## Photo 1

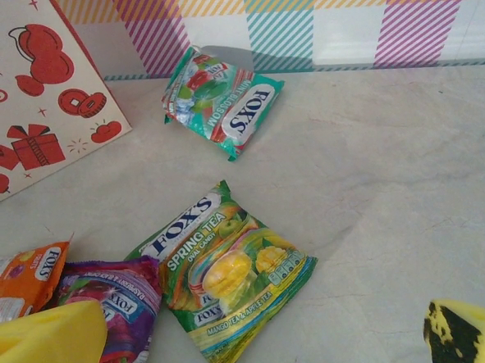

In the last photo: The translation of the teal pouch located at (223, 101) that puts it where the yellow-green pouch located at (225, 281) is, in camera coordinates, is 1.5cm to the right, 19.5cm down and 11.1cm back.
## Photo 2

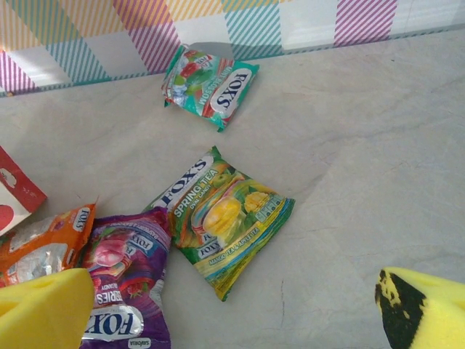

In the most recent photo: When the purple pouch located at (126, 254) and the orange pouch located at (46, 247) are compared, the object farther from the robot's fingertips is the orange pouch.
